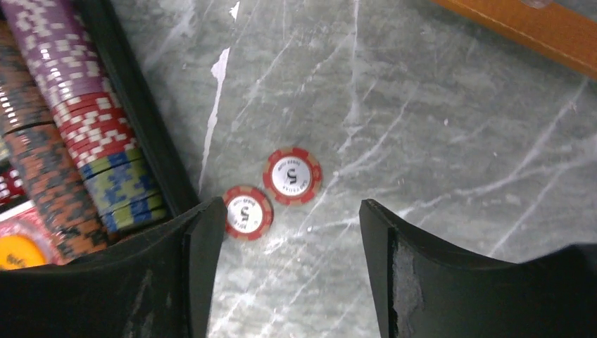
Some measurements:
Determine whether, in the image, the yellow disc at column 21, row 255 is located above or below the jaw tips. below
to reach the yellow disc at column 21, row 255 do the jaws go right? no
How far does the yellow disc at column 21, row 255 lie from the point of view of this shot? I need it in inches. 8.4
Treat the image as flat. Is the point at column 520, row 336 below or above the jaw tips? below
